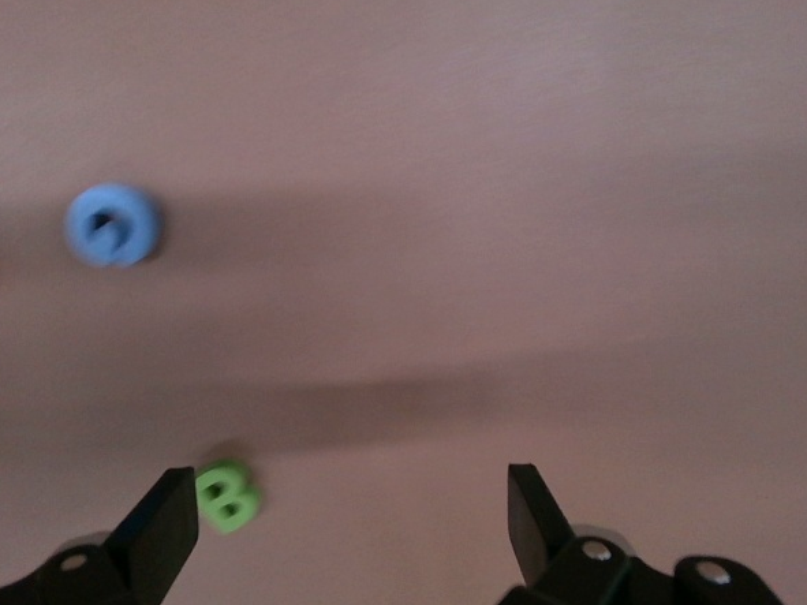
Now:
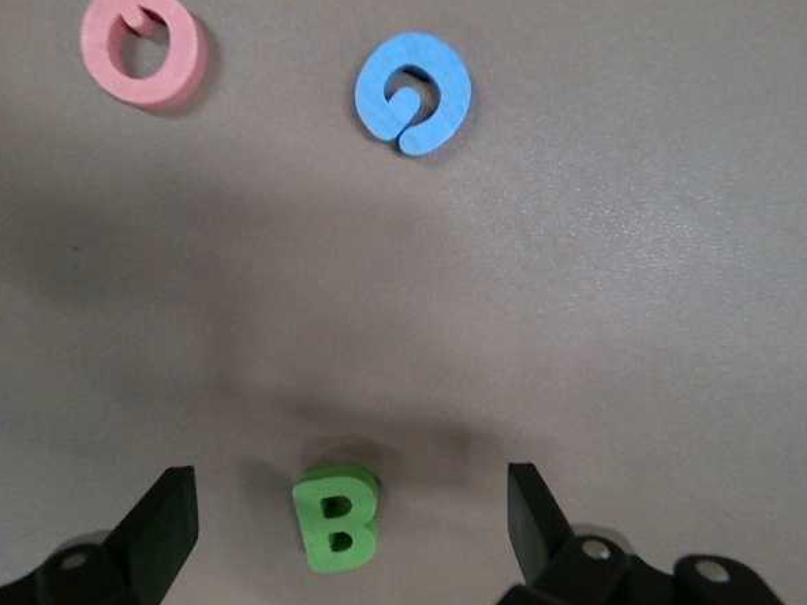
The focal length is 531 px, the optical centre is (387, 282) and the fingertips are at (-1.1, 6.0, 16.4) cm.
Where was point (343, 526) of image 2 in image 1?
[229, 500]
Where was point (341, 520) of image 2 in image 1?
[225, 497]
